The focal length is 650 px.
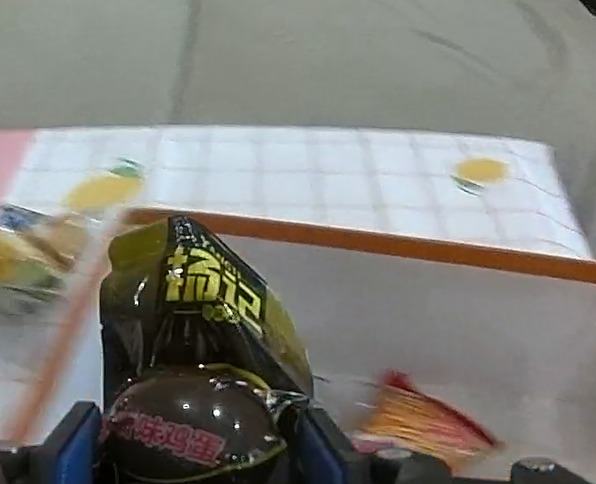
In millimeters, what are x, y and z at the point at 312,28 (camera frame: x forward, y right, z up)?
(786, 23, 264)

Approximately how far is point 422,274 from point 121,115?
42.2cm

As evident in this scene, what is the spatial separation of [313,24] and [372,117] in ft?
0.691

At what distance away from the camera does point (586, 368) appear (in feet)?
1.194

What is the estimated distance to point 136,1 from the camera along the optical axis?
84.6cm

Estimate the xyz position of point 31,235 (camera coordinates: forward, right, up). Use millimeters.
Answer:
(398, -170, 5)

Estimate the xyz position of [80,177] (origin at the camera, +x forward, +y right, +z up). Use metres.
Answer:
(0.541, -0.186, 0.057)

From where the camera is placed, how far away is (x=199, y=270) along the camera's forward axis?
143mm

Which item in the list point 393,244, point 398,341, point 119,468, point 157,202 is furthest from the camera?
point 157,202

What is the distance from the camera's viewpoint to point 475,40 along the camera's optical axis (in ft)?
2.543

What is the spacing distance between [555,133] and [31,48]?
0.614 metres

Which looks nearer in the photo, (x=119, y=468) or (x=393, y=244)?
(x=119, y=468)

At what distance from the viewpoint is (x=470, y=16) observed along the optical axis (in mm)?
839

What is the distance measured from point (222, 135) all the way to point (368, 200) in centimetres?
15.6

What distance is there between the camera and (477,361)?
0.371 m

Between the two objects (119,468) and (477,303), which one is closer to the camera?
(119,468)

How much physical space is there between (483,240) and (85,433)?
0.442m

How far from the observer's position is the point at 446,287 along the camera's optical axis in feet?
1.100

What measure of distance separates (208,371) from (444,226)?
0.413 meters

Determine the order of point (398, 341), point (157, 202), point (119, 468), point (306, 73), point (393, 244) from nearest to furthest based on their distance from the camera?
point (119, 468) < point (393, 244) < point (398, 341) < point (157, 202) < point (306, 73)

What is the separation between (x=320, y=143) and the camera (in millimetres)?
601

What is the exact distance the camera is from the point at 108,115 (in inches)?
25.26
